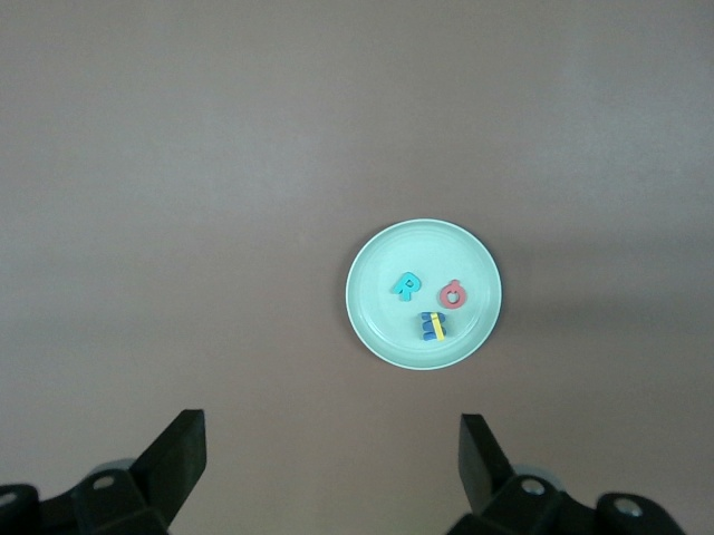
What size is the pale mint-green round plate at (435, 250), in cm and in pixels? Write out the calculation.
Actual size ≈ 19.9 cm
Edge pixels: (346, 294), (501, 294)
Size in the image = 501 - 346 = 155 px
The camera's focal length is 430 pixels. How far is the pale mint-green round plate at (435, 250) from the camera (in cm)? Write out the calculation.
Depth = focal length * actual size / size in the image = 430 * 19.9 / 155 = 55.2 cm
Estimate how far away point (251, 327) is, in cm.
60.5
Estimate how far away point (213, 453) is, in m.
0.64
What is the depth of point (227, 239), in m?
0.59
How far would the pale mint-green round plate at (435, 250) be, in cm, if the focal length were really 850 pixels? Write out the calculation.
Depth = focal length * actual size / size in the image = 850 * 19.9 / 155 = 109.1 cm
